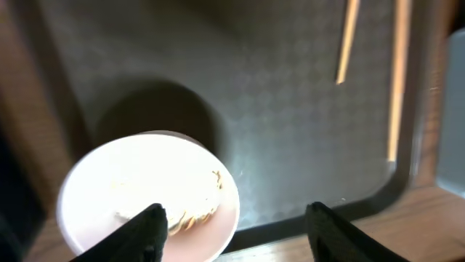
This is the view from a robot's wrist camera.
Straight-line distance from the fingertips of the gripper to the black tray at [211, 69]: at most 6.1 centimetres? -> no
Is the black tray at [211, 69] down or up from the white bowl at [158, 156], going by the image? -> up
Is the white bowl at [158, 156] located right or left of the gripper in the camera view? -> left
